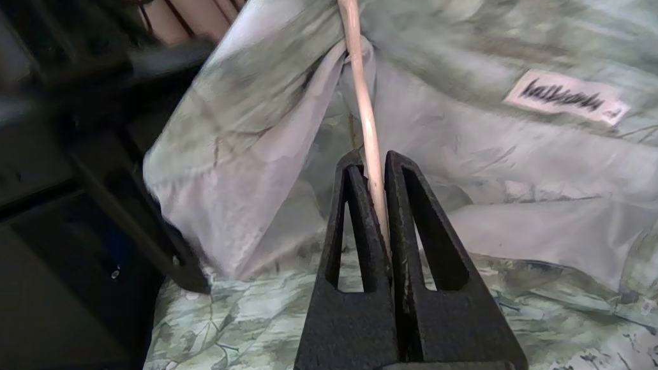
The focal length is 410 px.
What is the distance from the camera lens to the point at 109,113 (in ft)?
0.586

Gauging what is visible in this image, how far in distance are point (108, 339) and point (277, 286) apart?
0.543ft

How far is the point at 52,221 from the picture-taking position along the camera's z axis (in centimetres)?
32.2

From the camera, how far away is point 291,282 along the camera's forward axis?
349 millimetres

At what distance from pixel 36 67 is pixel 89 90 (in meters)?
0.018

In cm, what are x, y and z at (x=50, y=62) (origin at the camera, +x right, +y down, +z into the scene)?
(-10.5, -4.6, 15.9)

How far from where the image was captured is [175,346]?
371 millimetres

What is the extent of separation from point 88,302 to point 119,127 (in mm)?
238

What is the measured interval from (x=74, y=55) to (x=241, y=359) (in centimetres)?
24.9

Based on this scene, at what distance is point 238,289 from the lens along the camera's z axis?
38.0 centimetres

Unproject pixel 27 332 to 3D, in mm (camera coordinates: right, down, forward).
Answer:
(-254, 124, 359)

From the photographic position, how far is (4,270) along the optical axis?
0.309 m

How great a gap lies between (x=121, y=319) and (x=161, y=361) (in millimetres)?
61

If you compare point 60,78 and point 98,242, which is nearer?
point 60,78

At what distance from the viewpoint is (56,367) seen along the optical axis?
0.397 metres

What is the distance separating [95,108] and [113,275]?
0.917 ft

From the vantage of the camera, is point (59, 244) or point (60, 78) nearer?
point (60, 78)

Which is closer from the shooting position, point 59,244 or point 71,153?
point 71,153

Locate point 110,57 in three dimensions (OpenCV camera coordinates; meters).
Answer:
(-0.089, -0.052, 0.171)

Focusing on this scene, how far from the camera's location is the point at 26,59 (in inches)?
6.26

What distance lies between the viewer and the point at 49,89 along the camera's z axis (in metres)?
0.159
